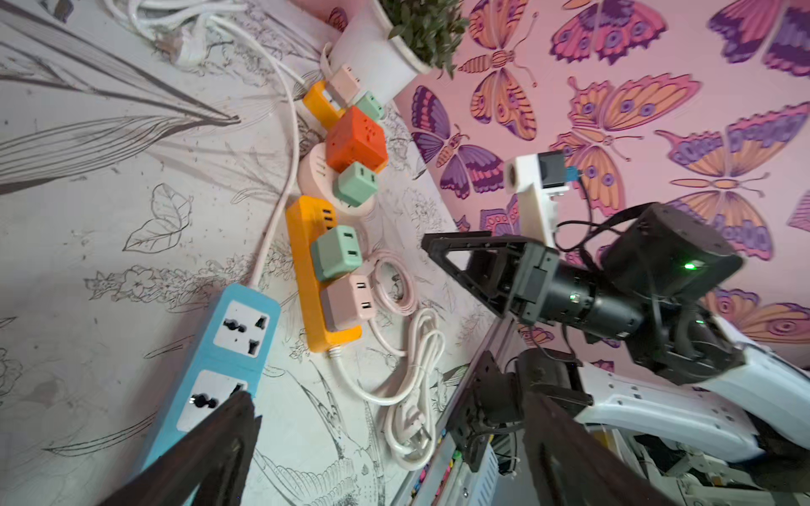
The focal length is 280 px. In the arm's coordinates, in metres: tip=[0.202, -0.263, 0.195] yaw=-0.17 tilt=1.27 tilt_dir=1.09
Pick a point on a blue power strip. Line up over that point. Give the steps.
Blue power strip: pixel (226, 361)
Going straight down, the gripper lands at: (203, 450)
Error right in the image ≈ -0.013 m (measured parallel to the ground, though from here the point appears right of the landing spot)
Error up in the image ≈ 0.047 m
Image right, in the arm's axes = (cos(yaw), sin(yaw)) = (cos(-0.17), sin(-0.17)) = (0.986, -0.169)
Image up, in the arm's axes = (-sin(yaw), cos(yaw)) = (0.169, 0.986)
Move = error right × image right + error up × image up = -0.013 × (0.986, -0.169) + 0.047 × (0.169, 0.986) = (-0.005, 0.049) m
New position = tip + move = (0.202, -0.263) + (-0.005, 0.049) = (0.197, -0.214) m
Distance to move = √((-0.005)² + 0.049²) = 0.049 m
Lined up to begin with (within 0.02 m)? 0.049 ≥ 0.02, so no
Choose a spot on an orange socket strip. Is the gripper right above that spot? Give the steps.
Orange socket strip: pixel (310, 215)
Going straight down, the gripper lands at: (203, 450)
Error right in the image ≈ 0.021 m
Error up in the image ≈ 0.202 m
Image right, in the arm's axes = (cos(yaw), sin(yaw)) = (cos(-0.17), sin(-0.17)) = (0.986, -0.169)
Image up, in the arm's axes = (-sin(yaw), cos(yaw)) = (0.169, 0.986)
Move = error right × image right + error up × image up = 0.021 × (0.986, -0.169) + 0.202 × (0.169, 0.986) = (0.055, 0.196) m
New position = tip + move = (0.202, -0.263) + (0.055, 0.196) = (0.257, -0.067) m
Distance to move = √(0.055² + 0.196²) = 0.204 m
Lined up (within 0.02 m)? 0.204 ≥ 0.02, so no
